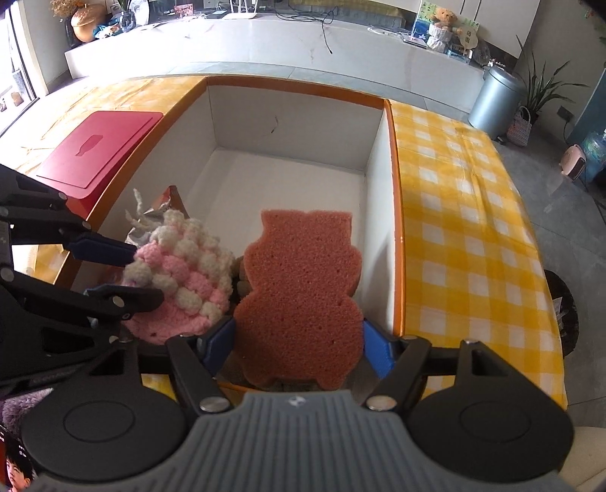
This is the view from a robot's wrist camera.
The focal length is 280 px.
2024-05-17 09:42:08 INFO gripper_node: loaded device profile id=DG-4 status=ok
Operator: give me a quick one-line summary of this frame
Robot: A robot gripper holds a reddish-pink, bear-shaped spongy item over an open box on a table, with a second gripper at the left by a pink and white bobbly item.
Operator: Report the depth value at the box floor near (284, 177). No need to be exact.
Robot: Approx. 35 cm
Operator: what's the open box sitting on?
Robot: It's on a table covered with a yellow and white checked cloth.
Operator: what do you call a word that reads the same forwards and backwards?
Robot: It's called a palindrome.
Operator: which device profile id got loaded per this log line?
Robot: DG-4
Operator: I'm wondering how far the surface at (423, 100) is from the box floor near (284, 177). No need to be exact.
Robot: Approx. 149 cm
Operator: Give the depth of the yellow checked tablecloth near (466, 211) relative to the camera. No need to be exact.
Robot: Approx. 37 cm
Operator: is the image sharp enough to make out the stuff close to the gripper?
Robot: Yes, the nearby objects are reasonably sharp and clearly visible.
